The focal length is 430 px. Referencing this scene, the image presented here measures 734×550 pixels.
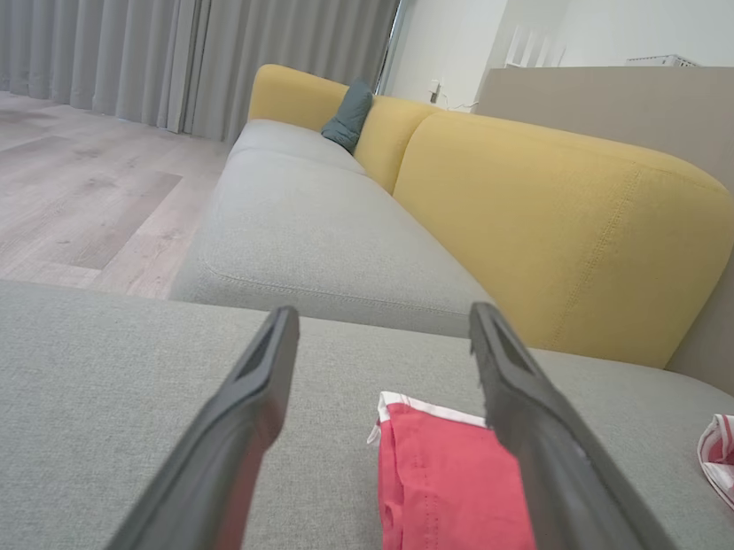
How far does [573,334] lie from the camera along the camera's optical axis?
0.733 m

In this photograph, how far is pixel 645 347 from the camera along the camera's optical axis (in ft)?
2.515

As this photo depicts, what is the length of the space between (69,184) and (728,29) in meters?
2.276

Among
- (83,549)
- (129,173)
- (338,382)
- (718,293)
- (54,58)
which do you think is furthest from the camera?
(54,58)

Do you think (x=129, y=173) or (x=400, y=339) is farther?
(x=129, y=173)

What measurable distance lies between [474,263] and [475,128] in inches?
16.92

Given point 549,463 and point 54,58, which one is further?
point 54,58

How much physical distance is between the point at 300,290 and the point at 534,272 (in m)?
0.431

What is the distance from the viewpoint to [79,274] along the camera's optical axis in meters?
1.151

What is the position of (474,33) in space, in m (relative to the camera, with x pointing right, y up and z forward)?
(0.504, 1.134, 2.004)

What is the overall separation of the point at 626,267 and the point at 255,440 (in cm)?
75.4

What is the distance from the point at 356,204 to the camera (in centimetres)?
112.6

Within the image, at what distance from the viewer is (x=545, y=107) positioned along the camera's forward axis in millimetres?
1398

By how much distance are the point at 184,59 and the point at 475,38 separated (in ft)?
7.697

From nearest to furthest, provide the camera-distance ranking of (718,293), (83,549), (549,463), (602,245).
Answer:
(549,463) < (83,549) < (602,245) < (718,293)

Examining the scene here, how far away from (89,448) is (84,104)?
153.18 inches

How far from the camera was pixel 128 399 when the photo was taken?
11.95 inches

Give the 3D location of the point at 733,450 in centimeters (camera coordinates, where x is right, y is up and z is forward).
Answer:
(34.4, -16.5, 38.0)

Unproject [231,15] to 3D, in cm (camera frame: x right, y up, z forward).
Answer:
(-102.2, 196.8, 328.2)

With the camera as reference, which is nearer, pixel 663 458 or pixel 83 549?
pixel 83 549

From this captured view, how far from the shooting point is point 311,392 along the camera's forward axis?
35.5 centimetres

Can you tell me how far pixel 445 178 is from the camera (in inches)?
49.41

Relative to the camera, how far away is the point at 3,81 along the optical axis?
3.136 m
